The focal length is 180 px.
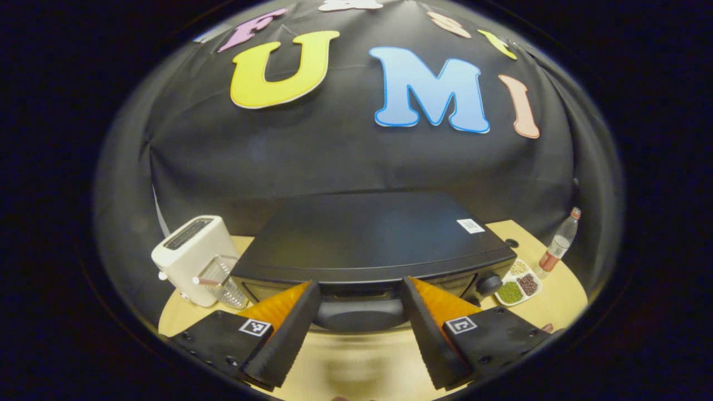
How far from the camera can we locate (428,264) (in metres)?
0.160

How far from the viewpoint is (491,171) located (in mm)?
446

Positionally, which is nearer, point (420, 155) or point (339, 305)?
point (339, 305)

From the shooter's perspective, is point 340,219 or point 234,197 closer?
point 340,219

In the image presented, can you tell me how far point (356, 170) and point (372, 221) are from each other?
0.778 ft

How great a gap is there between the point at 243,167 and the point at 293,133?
186mm

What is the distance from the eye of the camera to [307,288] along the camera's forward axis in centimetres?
12.1

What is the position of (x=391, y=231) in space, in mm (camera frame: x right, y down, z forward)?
(43, 38, 223)

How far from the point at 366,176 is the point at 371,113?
0.186 meters

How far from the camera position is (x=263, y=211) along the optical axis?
494mm

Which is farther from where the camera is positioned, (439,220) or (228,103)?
(228,103)

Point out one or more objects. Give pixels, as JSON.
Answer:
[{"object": "clear grater", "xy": [222, 284]}, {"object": "white toaster", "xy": [192, 258]}]

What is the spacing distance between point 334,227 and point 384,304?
0.137 meters

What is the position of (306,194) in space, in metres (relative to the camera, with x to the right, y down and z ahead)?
(-0.142, -0.034, 0.472)

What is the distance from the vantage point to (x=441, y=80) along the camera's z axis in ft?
1.066

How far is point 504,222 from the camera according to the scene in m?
0.527

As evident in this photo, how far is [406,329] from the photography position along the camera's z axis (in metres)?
0.226

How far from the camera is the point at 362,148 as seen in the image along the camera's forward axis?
0.425 metres
